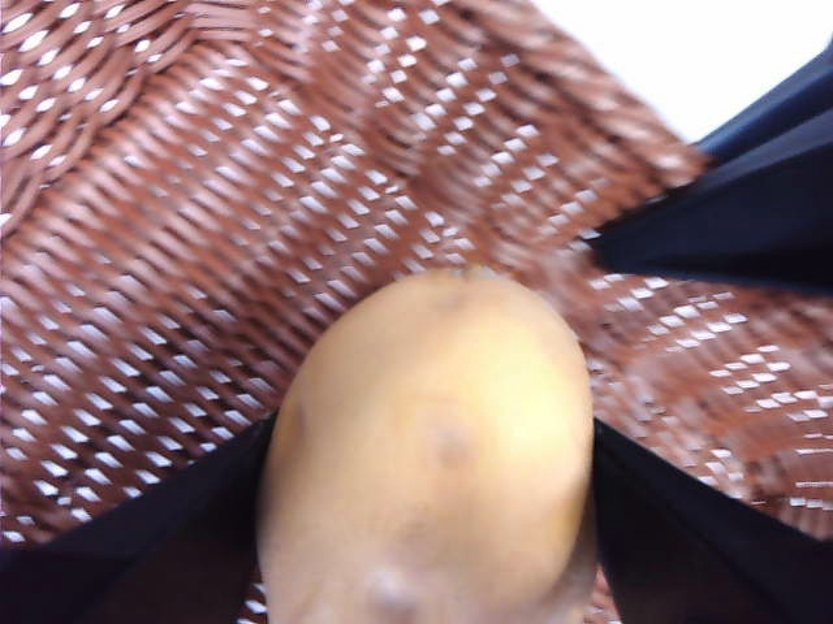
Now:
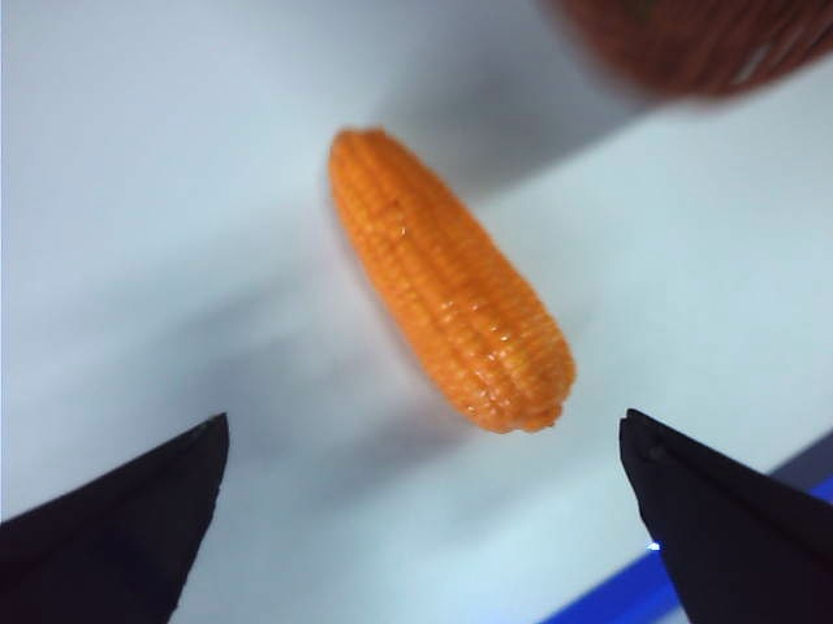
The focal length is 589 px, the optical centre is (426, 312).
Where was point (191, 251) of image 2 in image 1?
out of view
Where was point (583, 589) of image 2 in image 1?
out of view
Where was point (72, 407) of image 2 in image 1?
out of view
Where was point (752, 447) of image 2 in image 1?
out of view
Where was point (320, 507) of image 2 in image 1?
out of view
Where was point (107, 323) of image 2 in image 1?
out of view
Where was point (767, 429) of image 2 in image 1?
out of view
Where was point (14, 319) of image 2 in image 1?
out of view
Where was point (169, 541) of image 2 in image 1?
on the gripper
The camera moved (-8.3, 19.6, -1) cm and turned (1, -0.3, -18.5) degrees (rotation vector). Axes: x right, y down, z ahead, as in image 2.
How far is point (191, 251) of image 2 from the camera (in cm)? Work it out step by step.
In image 1: out of view, so can't triangulate
Estimated depth ~ 25.4 cm
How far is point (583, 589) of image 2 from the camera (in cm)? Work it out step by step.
In image 1: out of view, so can't triangulate
Estimated depth ~ 24.0 cm
